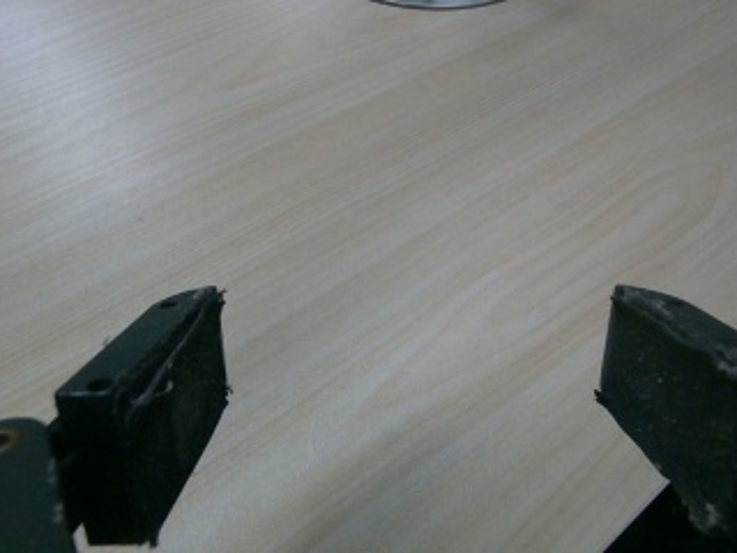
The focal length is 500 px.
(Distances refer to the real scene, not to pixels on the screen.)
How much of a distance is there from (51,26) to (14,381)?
239 mm

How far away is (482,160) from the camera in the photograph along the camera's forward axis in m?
0.216

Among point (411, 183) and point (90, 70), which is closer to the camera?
point (411, 183)

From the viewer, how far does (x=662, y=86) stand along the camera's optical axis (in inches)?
9.59

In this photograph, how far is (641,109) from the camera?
0.766 feet

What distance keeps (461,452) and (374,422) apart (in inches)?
1.06

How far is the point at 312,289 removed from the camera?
179 millimetres

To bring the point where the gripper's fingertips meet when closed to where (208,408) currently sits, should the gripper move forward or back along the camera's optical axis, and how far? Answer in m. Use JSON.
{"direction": "back", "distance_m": 0.021}

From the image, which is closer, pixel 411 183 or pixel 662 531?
pixel 662 531

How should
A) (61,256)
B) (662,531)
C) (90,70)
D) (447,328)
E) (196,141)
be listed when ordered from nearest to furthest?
1. (662,531)
2. (447,328)
3. (61,256)
4. (196,141)
5. (90,70)

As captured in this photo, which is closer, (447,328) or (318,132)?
(447,328)

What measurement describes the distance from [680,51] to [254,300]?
0.256m

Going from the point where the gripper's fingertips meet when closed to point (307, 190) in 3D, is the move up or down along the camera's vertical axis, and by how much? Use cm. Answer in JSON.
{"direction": "up", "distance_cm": 4.3}

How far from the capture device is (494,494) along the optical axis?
137 mm

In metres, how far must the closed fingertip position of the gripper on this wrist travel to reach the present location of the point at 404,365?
0.052

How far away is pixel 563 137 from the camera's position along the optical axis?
0.223 metres

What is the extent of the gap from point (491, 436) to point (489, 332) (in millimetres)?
35

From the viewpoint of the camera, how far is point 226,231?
0.643ft

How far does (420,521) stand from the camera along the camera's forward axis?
0.439ft

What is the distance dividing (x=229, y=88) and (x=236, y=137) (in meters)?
0.040

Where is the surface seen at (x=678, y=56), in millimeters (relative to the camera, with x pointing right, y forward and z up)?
(162, 258, 115)

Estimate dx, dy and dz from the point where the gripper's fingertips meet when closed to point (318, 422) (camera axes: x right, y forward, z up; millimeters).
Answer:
(-26, 37, -36)

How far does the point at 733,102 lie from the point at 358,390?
0.747 ft

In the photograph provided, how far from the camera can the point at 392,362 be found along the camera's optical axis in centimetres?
16.1

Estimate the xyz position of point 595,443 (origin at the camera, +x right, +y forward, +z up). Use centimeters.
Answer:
(6.6, 14.4, -4.9)

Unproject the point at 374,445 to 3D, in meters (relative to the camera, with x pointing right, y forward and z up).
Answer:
(0.002, 0.146, -0.049)

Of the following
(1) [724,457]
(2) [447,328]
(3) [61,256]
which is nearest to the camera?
(1) [724,457]
